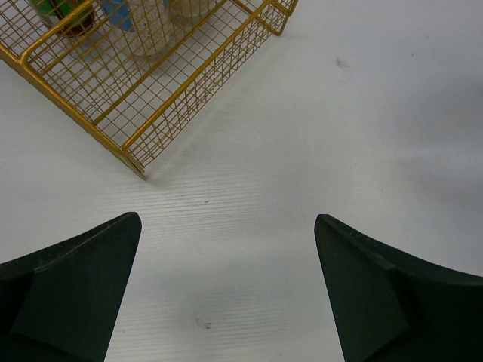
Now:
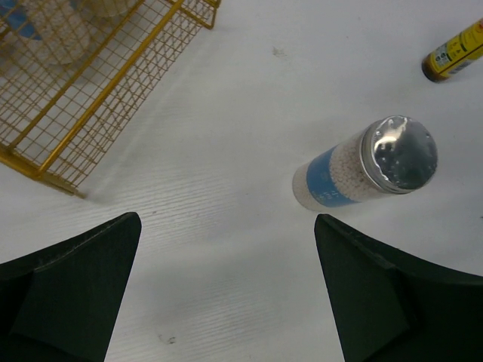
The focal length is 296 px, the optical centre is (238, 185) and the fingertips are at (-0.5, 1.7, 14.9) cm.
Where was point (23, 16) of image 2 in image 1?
[126, 11]
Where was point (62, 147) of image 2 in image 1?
[141, 131]
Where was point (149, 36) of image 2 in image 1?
[227, 39]
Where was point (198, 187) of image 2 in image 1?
[249, 183]
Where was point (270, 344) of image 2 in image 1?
[301, 346]
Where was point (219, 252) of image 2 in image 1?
[262, 248]
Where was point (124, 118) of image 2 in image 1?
[193, 111]
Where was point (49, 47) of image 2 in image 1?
[140, 39]
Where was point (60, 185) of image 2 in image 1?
[134, 163]
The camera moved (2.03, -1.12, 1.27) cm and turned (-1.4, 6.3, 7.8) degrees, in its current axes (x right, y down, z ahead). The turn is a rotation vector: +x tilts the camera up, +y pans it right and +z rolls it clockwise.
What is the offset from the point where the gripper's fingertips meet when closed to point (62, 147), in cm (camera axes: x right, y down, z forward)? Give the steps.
Match in image 1: (141, 131)
Lens distortion: too large to triangulate
Estimated depth ≈ 19.4 cm
Right of the camera ≈ -11.7 cm
Down from the camera ≈ -2.6 cm
Offset = (right, down, depth) - fingertips = (-11.7, -2.6, 19.4) - (-0.5, 1.7, 14.9) = (-11.2, -4.3, 4.5) cm
Would the fingertips close on that exact spot? no
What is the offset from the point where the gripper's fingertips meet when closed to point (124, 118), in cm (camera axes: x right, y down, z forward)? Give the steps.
Match in image 1: (193, 111)
Lens distortion: small
Without the rotation = (193, 111) rotated by (1.4, -6.3, -7.8) degrees = (148, 111)
Shift in x = 148 - 124 = 24 px
Pixels from centre = 148 - 238 = -90 px
Depth = (focal length · move right - pixels from centre · move ahead) / shift = (296 · 2.03 - (-90) · 1.27) / 24 = (600.88 - (-114.3)) / 24 = 715.18 / 24 = 29.8 cm
Right of the camera = (x - centre x) · depth / focal length = (124 - 238) · 29.8 / 296 = -11.5 cm
Down from the camera = (y - centre y) · depth / focal length = (118 - 185) · 29.8 / 296 = -6.7 cm
Offset = (right, down, depth) - fingertips = (-11.5, -6.7, 29.8) - (-0.5, 1.7, 14.9) = (-11.0, -8.4, 14.9) cm
Would the fingertips close on that exact spot? no
